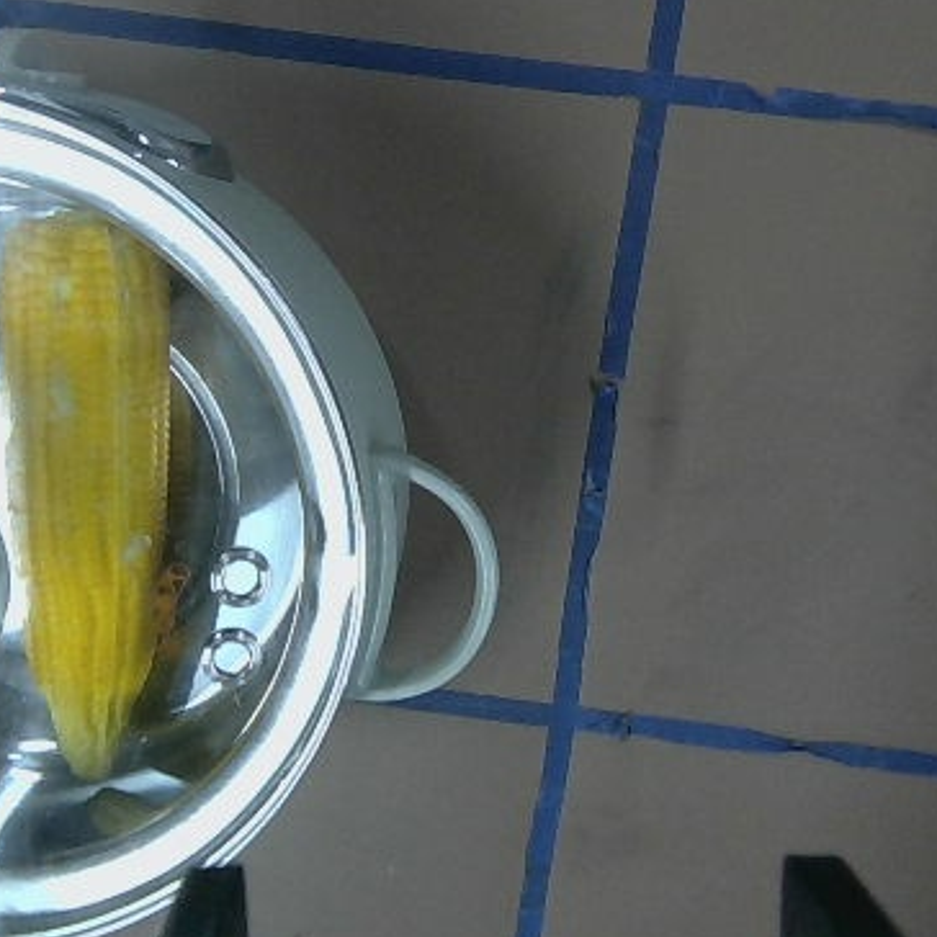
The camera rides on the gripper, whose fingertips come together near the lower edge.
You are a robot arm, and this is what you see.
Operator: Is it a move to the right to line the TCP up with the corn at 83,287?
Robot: No.
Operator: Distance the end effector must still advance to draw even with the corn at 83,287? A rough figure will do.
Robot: 20 centimeters or so.
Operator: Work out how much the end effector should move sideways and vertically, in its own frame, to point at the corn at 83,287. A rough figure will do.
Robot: The gripper should go 11 centimeters left and 9 centimeters up.
